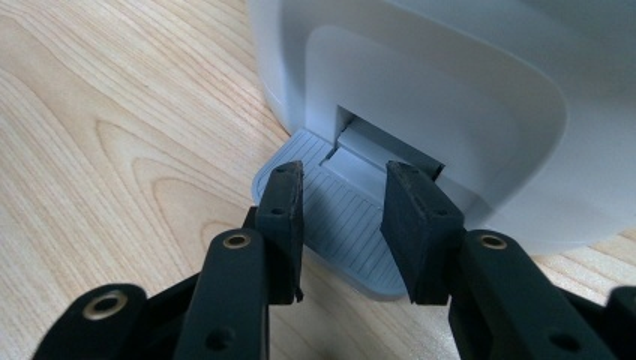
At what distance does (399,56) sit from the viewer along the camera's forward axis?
0.256ft

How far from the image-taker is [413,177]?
0.09 meters

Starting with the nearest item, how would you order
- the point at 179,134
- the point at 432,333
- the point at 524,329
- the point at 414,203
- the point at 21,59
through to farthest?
1. the point at 524,329
2. the point at 414,203
3. the point at 432,333
4. the point at 179,134
5. the point at 21,59

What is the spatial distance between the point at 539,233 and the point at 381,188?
0.164 feet

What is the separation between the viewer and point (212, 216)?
0.407 feet

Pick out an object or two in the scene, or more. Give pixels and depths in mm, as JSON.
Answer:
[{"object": "pedal", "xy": [341, 225], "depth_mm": 103}]

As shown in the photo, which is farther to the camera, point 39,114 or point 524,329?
point 39,114

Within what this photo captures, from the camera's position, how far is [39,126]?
143 millimetres

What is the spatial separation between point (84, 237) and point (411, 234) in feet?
0.37

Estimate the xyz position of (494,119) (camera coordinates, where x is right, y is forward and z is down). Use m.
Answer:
(0.040, 0.074, -0.014)

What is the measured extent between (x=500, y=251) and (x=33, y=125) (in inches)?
7.25

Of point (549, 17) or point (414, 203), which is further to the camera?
point (414, 203)

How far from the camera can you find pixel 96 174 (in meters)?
0.13

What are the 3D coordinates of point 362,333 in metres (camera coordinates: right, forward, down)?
(0.014, 0.104, 0.050)

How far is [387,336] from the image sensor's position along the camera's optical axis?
104 millimetres

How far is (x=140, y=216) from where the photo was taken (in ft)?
0.40

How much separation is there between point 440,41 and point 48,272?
0.14 meters

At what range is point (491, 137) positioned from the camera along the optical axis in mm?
79
